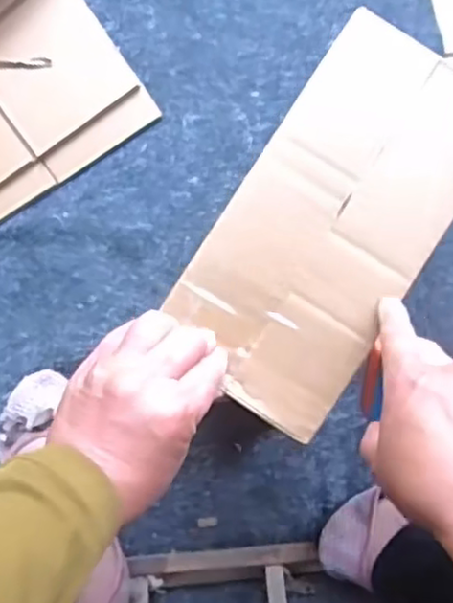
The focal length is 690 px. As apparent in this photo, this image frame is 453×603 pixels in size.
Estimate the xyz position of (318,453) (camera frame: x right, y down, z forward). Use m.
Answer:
(0.089, 0.147, 0.658)

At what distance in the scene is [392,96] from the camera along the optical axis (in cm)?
45.2

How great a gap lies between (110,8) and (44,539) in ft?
1.838

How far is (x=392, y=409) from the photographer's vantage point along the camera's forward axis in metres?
0.351

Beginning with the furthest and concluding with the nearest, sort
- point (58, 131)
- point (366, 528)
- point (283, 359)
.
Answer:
point (58, 131), point (366, 528), point (283, 359)

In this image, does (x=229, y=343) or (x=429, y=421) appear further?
(x=229, y=343)

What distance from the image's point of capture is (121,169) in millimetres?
691

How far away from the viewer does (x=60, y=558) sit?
0.333 meters

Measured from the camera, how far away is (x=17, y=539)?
1.056 ft

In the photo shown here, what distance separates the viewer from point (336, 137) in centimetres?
45.3

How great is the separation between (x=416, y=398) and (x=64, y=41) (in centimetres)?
52.5

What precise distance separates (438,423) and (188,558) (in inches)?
15.52

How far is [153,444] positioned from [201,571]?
34.7 centimetres

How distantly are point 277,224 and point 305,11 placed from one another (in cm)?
36.4

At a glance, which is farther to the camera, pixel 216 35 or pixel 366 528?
pixel 216 35

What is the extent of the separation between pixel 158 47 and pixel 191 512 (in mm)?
463

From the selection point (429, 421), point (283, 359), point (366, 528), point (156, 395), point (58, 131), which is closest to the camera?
point (429, 421)

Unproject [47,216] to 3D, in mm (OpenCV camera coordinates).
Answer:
(-176, -83, 691)

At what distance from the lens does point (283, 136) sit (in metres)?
0.457

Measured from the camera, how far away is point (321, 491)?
65.8 cm

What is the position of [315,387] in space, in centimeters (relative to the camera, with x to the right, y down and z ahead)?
(5.7, 5.5, 43.9)

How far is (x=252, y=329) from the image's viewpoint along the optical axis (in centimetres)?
44.8

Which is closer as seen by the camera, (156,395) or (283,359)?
(156,395)
